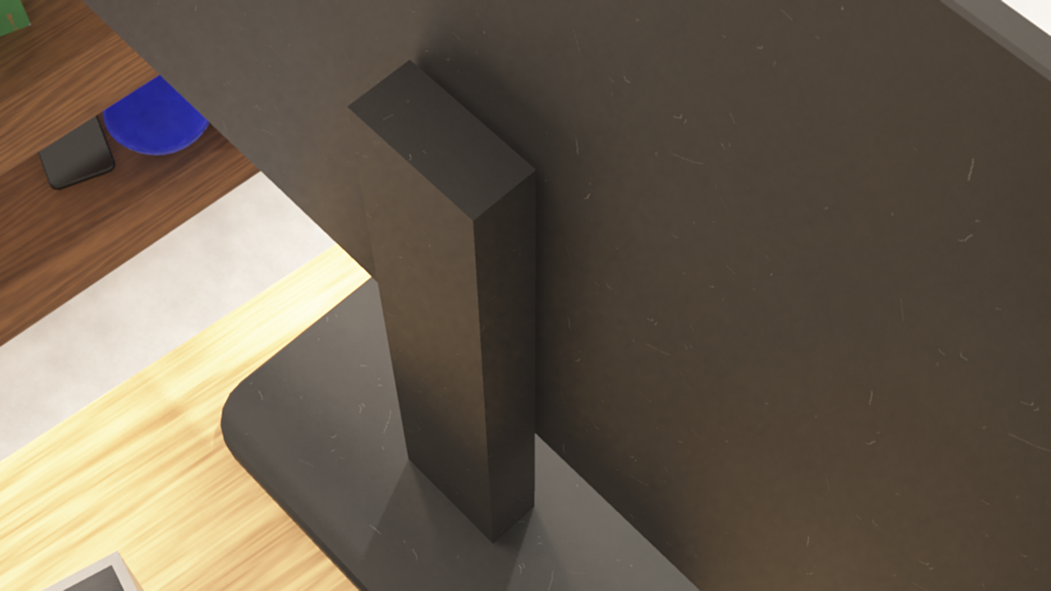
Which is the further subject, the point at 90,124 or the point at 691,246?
the point at 90,124

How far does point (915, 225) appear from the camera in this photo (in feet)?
1.113

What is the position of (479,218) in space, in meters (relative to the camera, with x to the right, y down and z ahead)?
(-0.013, -0.022, 0.463)

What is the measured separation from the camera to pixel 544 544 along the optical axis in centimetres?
69.7

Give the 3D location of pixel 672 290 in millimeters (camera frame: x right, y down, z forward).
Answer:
(41, -2, 453)

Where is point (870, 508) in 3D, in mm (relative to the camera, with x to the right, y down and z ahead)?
(96, 59, 447)

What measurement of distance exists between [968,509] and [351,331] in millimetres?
395

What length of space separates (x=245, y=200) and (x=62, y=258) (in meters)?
0.209

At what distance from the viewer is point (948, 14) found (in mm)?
288

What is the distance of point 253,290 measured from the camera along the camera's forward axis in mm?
1756

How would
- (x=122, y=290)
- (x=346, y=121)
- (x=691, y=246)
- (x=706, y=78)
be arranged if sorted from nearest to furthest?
(x=706, y=78) < (x=691, y=246) < (x=346, y=121) < (x=122, y=290)

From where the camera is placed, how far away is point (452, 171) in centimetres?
46.8

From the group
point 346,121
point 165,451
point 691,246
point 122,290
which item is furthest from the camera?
point 122,290

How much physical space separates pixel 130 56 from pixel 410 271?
112.7cm

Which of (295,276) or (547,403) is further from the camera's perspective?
(295,276)

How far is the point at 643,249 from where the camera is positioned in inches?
17.76

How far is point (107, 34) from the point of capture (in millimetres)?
1596

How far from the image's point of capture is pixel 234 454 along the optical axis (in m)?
0.720

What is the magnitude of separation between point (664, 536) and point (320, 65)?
21.4cm

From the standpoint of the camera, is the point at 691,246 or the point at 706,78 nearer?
the point at 706,78

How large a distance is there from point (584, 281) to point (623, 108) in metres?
0.103

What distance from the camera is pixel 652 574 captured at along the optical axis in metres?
0.691

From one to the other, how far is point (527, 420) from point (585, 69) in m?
0.236
